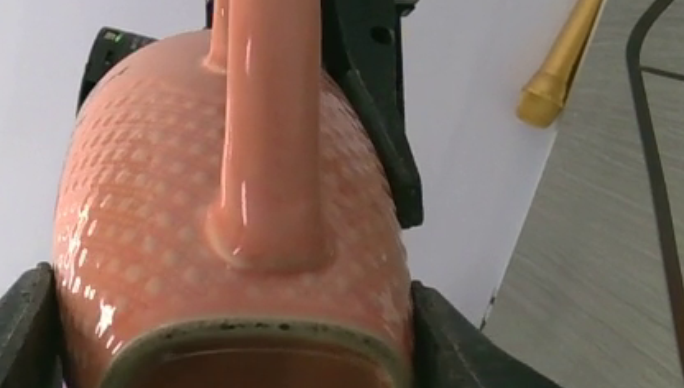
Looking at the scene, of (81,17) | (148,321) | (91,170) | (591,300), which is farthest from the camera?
(81,17)

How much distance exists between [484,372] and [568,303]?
0.594 m

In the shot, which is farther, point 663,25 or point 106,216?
point 663,25

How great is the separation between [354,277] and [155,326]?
1.22 inches

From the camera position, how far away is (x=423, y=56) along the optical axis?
806mm

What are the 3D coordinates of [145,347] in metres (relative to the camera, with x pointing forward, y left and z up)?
(0.099, 0.028, -0.022)

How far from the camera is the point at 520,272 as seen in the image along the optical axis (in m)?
0.754

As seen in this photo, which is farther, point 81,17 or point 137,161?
point 81,17

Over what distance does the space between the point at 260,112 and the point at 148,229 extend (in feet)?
0.082

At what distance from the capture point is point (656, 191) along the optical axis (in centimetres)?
40.7

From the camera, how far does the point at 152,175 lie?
11.4 centimetres

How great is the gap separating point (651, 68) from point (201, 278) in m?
0.598

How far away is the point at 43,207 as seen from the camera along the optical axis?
2.503 feet

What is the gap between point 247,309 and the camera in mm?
99

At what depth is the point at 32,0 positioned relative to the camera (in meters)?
0.713

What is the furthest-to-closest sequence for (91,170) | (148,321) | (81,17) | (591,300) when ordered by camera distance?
(81,17), (591,300), (91,170), (148,321)

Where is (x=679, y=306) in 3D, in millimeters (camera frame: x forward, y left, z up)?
(363, -162, -55)

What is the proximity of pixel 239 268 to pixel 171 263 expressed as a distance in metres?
0.010

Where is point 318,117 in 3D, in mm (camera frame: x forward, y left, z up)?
(117, 4, 12)

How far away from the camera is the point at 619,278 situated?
599 millimetres

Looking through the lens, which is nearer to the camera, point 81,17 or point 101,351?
point 101,351

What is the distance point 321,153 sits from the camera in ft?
0.393

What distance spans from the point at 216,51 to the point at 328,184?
36 mm
